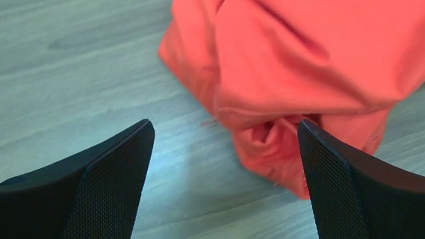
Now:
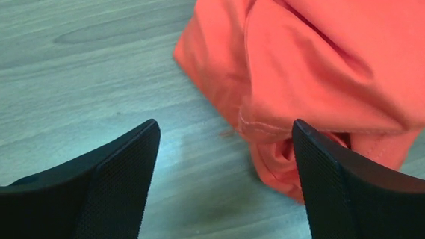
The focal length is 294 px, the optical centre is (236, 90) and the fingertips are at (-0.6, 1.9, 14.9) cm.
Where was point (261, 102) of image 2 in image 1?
[230, 89]
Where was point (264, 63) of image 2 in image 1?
[233, 53]
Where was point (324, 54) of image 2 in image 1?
[286, 41]
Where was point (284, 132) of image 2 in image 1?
[257, 116]
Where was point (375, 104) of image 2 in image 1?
[336, 85]
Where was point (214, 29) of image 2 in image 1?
[190, 26]
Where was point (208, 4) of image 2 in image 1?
[183, 4]
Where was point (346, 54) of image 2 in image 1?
[306, 41]
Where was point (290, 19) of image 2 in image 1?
[256, 12]
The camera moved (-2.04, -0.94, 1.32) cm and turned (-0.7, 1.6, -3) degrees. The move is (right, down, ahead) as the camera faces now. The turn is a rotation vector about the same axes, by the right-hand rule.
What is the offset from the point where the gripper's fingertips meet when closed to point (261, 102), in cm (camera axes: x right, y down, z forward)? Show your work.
Match in image 1: (230, 89)
Lens distortion: small
Corrected for the turn = (230, 89) rotated by (0.7, -1.6, 3) degrees = (222, 85)
Disparity in x = 222 - 261 = -39 px
Pixels from centre = 222 - 236 = -14 px
Depth = (focal length * move right - pixels from centre * move ahead) / disparity = (294 * (-2.04) - (-14) * 1.32) / (-39) = (-599.76 - (-18.48)) / (-39) = -581.28 / (-39) = 14.9 cm
Right of the camera = (x - centre x) * depth / focal length = (261 - 236) * 14.9 / 294 = 1.3 cm
Down from the camera = (y - centre y) * depth / focal length = (102 - 90) * 14.9 / 294 = 0.6 cm
Offset = (right, down, depth) - fingertips = (1.3, 0.6, 14.9) - (-0.6, 1.9, 14.9) = (1.9, -1.3, 0.0) cm
Between the fingers? maybe
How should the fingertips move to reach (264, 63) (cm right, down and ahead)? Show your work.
Match in image 1: (233, 53)
Lens distortion: small
Corrected for the turn = (233, 53) rotated by (0.7, -1.6, 3) degrees = (227, 49)
Disparity in x = 227 - 264 = -37 px
Pixels from centre = 227 - 236 = -9 px
Depth = (focal length * move right - pixels from centre * move ahead) / disparity = (294 * (-2.04) - (-9) * 1.32) / (-37) = (-599.76 - (-11.88)) / (-37) = -587.88 / (-37) = 15.9 cm
Right of the camera = (x - centre x) * depth / focal length = (264 - 236) * 15.9 / 294 = 1.5 cm
Down from the camera = (y - centre y) * depth / focal length = (63 - 90) * 15.9 / 294 = -1.5 cm
Offset = (right, down, depth) - fingertips = (1.5, -1.5, 15.9) - (-0.6, 1.9, 14.9) = (2.1, -3.4, 1.0) cm
Between the fingers? no
